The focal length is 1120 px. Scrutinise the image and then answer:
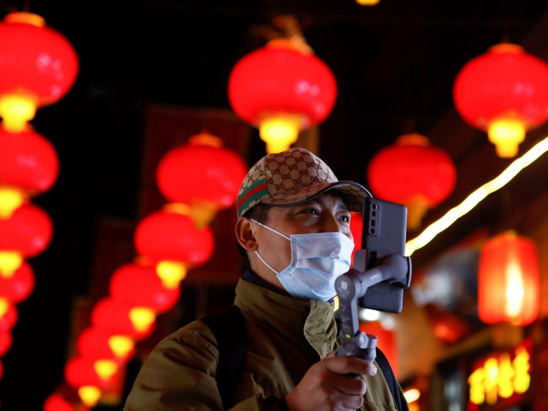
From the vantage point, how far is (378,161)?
10.1 meters

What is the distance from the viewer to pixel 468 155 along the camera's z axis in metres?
13.8

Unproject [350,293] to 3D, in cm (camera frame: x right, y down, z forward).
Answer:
(15, 18, 225)

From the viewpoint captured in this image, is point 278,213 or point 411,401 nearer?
point 278,213

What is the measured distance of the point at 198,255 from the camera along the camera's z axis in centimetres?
1302

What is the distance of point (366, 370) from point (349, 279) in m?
0.19

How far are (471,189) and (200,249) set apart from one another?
3287mm

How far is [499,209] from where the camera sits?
13251 mm

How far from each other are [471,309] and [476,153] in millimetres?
1904

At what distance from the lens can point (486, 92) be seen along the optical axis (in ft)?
26.9

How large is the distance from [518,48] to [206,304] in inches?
628

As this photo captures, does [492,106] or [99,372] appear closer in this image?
[492,106]

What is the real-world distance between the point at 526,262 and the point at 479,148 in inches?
124

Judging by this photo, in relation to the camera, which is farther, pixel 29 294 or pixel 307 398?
pixel 29 294

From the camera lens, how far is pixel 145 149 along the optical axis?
1277cm

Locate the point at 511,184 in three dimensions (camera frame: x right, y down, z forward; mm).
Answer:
(2617, -226, 12602)

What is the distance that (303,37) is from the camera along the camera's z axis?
21.5 meters

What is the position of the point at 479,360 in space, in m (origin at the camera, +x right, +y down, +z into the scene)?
(2.46, 1.87, 13.62)

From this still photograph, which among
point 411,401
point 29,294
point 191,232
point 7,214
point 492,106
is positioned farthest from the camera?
point 29,294

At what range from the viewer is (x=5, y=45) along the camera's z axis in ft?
26.6

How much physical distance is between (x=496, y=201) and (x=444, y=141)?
5.53 feet

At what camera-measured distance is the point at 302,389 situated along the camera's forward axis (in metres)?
2.27

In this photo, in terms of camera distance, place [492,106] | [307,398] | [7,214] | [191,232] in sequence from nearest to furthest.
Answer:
[307,398], [492,106], [7,214], [191,232]
